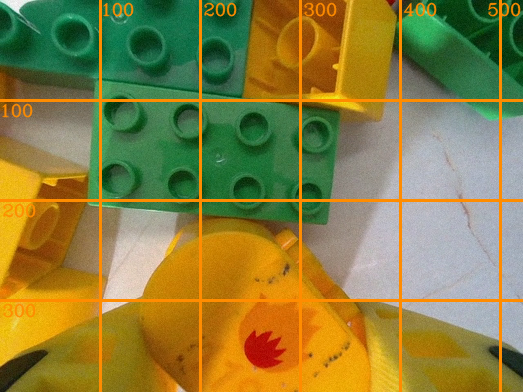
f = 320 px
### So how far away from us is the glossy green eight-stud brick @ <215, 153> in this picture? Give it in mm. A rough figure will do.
82 millimetres

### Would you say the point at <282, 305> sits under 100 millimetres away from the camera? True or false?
true

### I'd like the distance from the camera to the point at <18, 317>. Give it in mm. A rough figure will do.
80 millimetres

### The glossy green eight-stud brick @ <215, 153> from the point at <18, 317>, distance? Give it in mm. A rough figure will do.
65 millimetres

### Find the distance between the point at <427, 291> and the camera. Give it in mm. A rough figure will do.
117 millimetres

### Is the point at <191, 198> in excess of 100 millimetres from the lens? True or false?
false

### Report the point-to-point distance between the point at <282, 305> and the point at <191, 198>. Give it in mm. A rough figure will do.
33 millimetres

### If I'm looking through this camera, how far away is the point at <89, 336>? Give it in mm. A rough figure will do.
70 millimetres

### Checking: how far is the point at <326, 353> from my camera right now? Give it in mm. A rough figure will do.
73 millimetres

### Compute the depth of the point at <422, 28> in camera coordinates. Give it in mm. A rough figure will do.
88 millimetres

